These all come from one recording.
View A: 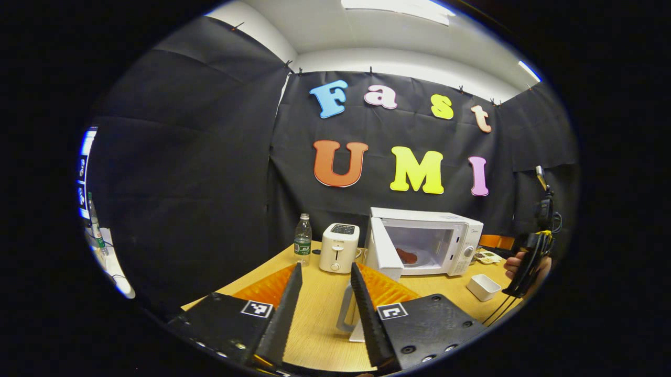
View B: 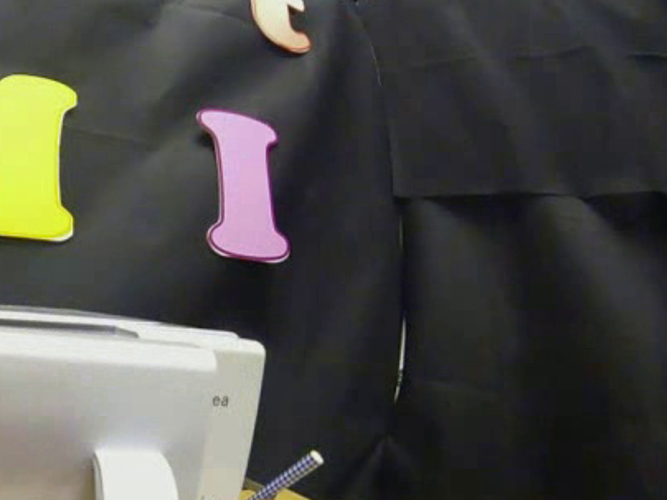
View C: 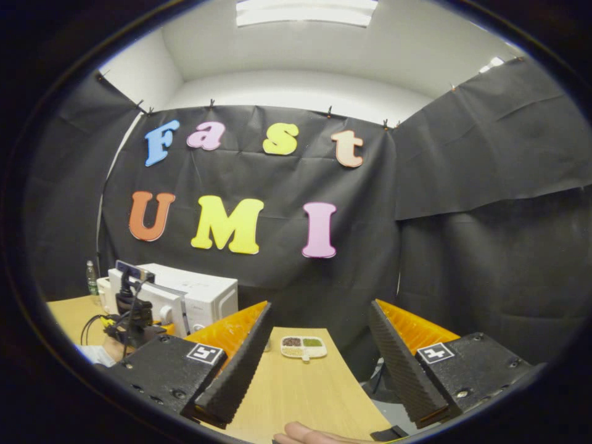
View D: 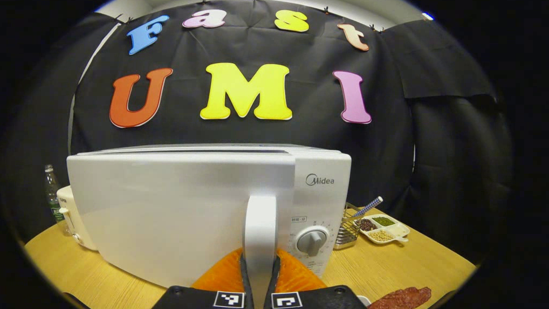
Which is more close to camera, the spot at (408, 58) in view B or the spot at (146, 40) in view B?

The spot at (146, 40) in view B

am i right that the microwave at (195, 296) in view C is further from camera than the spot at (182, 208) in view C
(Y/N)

N

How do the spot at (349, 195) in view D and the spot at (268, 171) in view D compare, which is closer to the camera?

The spot at (268, 171) in view D

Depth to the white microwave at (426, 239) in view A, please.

57.2 cm

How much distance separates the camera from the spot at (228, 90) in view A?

56.1 cm

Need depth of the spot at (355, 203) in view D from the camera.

64.8 cm

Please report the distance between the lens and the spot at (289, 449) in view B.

80.6 cm

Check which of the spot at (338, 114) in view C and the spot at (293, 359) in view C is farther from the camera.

The spot at (338, 114) in view C

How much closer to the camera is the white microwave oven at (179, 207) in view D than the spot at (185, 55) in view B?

72.3 cm

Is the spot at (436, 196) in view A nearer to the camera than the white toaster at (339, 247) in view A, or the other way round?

The white toaster at (339, 247) in view A

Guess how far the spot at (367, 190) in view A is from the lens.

89.6 cm

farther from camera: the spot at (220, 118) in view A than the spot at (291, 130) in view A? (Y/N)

N

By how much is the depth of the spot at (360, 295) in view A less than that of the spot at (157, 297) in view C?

32.1 cm

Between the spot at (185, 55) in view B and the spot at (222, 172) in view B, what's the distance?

25.6 cm

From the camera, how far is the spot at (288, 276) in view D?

8.4 cm

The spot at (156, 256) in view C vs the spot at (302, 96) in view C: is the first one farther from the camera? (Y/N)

N

